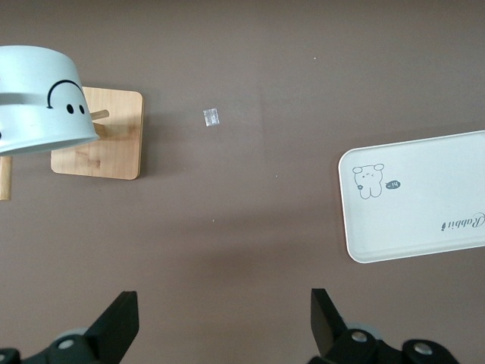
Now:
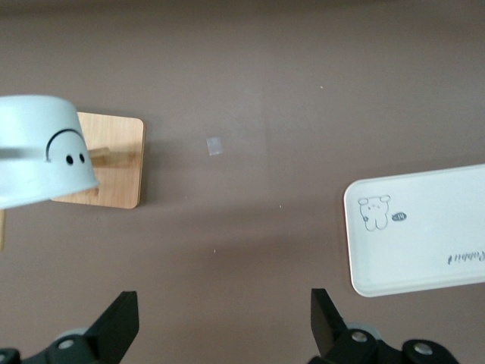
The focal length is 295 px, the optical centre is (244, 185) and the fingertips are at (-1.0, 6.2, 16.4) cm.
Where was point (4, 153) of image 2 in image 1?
[6, 98]
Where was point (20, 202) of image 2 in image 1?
[24, 145]
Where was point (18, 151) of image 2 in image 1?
[20, 96]
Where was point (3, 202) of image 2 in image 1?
[7, 146]
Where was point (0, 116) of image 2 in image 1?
[3, 63]
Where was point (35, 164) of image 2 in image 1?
[37, 109]
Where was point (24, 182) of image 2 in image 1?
[27, 125]
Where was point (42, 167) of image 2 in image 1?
[44, 112]
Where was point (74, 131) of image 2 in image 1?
[74, 83]
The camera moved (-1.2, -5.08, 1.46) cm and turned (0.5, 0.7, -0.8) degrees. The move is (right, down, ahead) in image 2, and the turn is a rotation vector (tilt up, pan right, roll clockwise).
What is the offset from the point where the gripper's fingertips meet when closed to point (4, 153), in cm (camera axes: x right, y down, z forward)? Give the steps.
Match in image 1: (6, 98)
Lens distortion: small
With the camera's turn undone = (6, 98) rotated by (-0.5, -0.7, 0.8) degrees = (2, 97)
Disparity in y = 97 − 153 = -56 px
Pixels from centre = 97 − 185 = -88 px
Depth = (focal length × move down − pixels from centre × move ahead) ÷ disparity = (295 × (-5.08) − (-88) × 1.46) ÷ (-56) = (-1498.6 − (-128.48)) ÷ (-56) = -1370.12 ÷ (-56) = 24.5 cm
Right of the camera ≈ -20.3 cm
Down from the camera ≈ -2.7 cm
Offset = (right, down, depth) − fingertips = (-20.3, -2.7, 24.5) − (-1.0, 6.2, 16.4) = (-19.3, -8.9, 8.1) cm
If I closed now, would that point be between the fingertips? no
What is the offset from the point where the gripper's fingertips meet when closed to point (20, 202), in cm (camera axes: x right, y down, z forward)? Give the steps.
Match in image 1: (24, 145)
Lens distortion: small
With the camera's turn undone = (24, 145) rotated by (-0.5, -0.7, 0.8) degrees = (19, 144)
Disparity in y = 144 − 202 = -58 px
Pixels from centre = 144 − 185 = -41 px
Depth = (focal length × move down − pixels from centre × move ahead) ÷ disparity = (295 × (-5.08) − (-41) × 1.46) ÷ (-58) = (-1498.6 − (-59.86)) ÷ (-58) = -1438.74 ÷ (-58) = 24.8 cm
Right of the camera ≈ -19.1 cm
Down from the camera ≈ 1.4 cm
Offset = (right, down, depth) − fingertips = (-19.1, 1.4, 24.8) − (-1.0, 6.2, 16.4) = (-18.1, -4.8, 8.4) cm
If I closed now, would that point be between the fingertips? no
